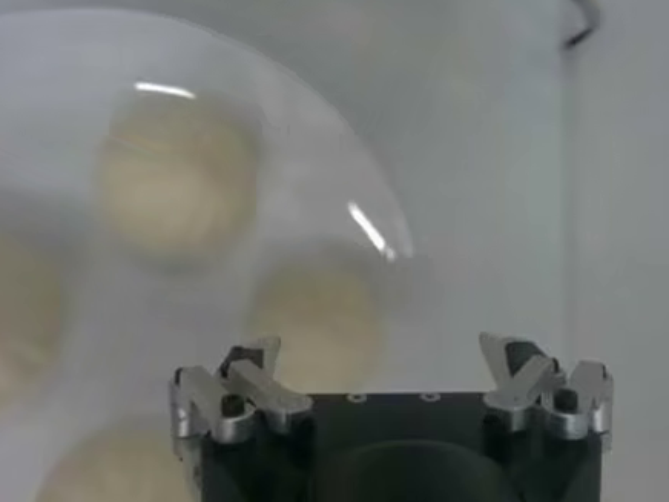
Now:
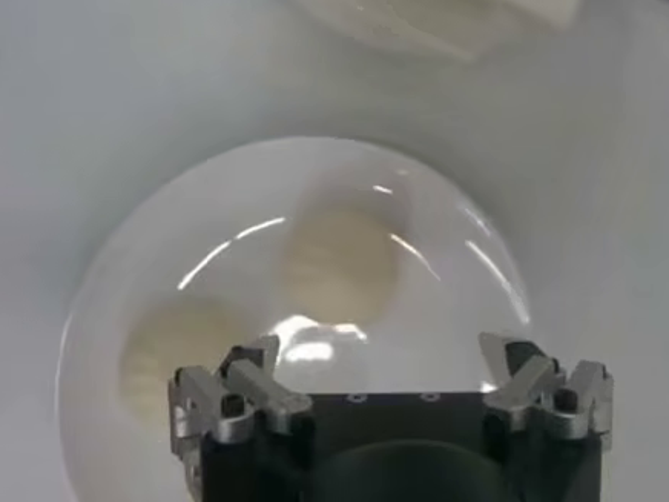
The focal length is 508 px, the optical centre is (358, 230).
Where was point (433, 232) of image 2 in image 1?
[288, 139]
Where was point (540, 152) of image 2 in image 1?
[387, 68]
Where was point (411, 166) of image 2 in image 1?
[257, 58]
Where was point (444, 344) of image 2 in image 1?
[314, 272]
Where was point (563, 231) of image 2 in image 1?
[419, 149]
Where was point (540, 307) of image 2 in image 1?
[408, 229]
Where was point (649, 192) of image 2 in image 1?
[489, 114]
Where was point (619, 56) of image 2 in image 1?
out of view
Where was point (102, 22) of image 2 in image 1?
out of view
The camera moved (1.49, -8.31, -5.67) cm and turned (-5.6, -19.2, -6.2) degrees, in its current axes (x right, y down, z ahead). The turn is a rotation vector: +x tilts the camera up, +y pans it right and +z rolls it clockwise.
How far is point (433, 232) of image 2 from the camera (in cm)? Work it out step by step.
Match in image 1: (288, 139)
Lens distortion: small
Corrected for the turn = (288, 139) rotated by (5.6, 19.2, 6.2) degrees = (474, 87)
Parallax in y = 87 − 232 = -145 px
Pixels from centre = 87 − 230 = -143 px
Depth = (focal length × move down − pixels from centre × move ahead) / parallax = (508 × (-8.31) − (-143) × (-5.67)) / (-145) = (-4221.48 − 810.81) / (-145) = -5032.29 / (-145) = 34.7 cm
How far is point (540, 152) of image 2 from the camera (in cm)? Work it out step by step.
Match in image 1: (387, 68)
Lens distortion: small
Corrected for the turn = (387, 68) rotated by (5.6, 19.2, 6.2) degrees = (596, 8)
Parallax in y = 8 − 152 = -144 px
Pixels from centre = 8 − 230 = -222 px
Depth = (focal length × move down − pixels from centre × move ahead) / parallax = (508 × (-8.31) − (-222) × (-5.67)) / (-144) = (-4221.48 − 1258.74) / (-144) = -5480.22 / (-144) = 38.1 cm
